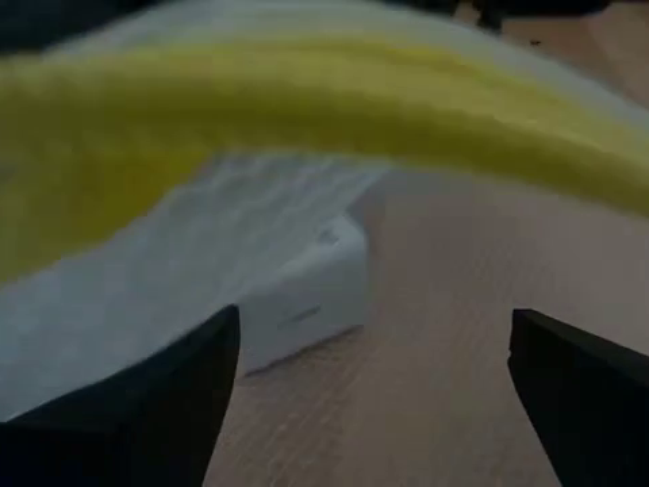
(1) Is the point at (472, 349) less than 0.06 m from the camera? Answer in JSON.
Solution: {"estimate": false}
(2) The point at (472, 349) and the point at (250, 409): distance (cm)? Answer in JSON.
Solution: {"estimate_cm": 7}
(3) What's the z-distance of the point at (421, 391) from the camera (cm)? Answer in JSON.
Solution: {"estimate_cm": 13}
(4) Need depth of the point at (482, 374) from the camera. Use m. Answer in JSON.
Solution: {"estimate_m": 0.13}
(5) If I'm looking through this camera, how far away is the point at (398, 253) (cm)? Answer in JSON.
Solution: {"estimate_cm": 17}
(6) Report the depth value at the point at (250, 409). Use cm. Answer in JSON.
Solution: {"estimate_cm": 13}
